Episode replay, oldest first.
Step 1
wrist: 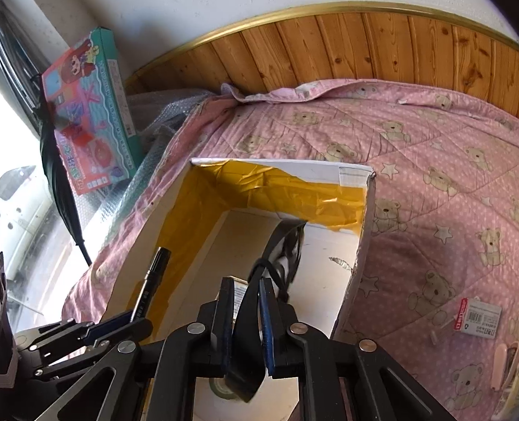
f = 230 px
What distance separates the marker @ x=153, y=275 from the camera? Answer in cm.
17.6
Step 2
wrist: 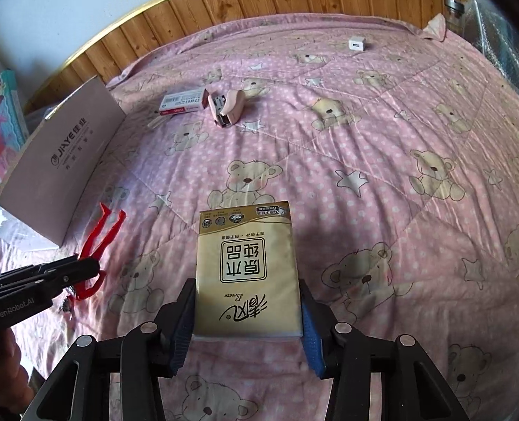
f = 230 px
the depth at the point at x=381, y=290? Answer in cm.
12.1
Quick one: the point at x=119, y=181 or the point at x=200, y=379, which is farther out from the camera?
point at x=119, y=181
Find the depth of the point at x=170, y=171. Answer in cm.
23.5
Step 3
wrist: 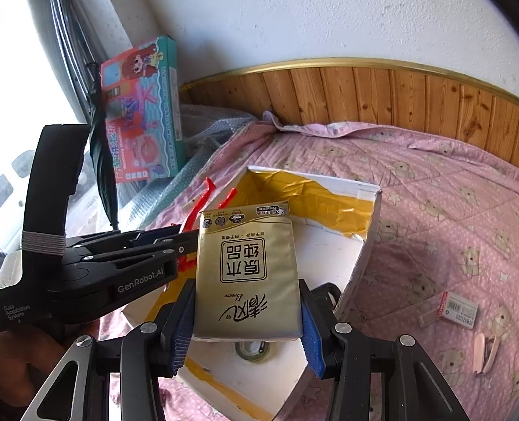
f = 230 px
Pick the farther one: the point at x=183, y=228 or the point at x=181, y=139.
point at x=181, y=139
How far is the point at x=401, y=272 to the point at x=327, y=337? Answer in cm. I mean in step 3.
30.0
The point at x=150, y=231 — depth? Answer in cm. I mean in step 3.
18.6
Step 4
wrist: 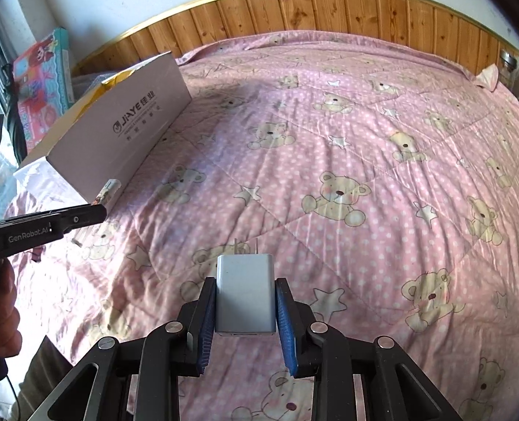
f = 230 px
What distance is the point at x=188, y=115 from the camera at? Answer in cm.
37.5
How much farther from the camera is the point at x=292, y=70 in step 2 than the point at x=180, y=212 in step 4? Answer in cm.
7.8
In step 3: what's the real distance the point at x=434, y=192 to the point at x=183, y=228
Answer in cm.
47.7
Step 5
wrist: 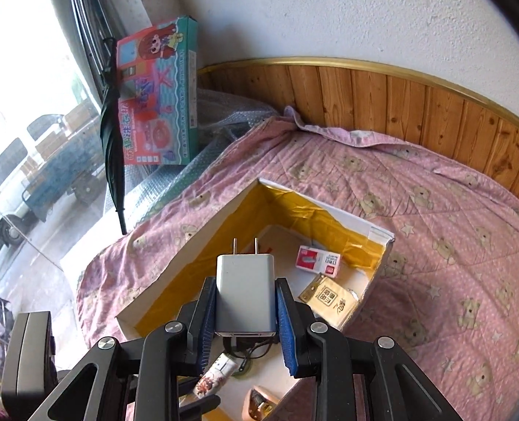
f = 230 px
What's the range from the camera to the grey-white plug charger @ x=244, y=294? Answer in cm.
10.6
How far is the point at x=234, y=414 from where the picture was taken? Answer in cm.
22.0
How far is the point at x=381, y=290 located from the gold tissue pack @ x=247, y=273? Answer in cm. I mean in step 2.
8.7
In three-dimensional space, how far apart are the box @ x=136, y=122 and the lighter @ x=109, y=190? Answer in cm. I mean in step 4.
14.5
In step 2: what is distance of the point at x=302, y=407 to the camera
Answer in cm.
9.2
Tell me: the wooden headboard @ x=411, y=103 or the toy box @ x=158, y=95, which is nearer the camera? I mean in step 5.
wooden headboard
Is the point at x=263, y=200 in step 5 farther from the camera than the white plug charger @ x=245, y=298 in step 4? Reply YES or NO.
YES.
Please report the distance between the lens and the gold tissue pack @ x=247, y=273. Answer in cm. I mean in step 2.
10.5
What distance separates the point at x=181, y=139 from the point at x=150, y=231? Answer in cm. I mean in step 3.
56.8
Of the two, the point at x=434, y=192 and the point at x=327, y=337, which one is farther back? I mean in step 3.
point at x=434, y=192
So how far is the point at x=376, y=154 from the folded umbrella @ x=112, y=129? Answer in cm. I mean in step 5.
73.2
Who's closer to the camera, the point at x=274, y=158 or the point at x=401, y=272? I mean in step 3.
point at x=401, y=272
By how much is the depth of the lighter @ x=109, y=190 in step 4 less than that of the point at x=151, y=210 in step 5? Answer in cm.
36.7
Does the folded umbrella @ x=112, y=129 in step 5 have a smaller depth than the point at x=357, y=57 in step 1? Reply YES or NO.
NO.
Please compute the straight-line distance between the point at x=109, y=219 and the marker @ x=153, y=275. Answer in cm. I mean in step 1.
49.2
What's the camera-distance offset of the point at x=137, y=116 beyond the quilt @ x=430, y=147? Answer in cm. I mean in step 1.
25.0
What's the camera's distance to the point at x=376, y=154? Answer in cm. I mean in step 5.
49.7
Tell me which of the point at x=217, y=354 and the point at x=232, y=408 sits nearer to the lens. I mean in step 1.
point at x=217, y=354
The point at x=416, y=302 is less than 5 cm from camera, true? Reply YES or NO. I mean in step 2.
NO.
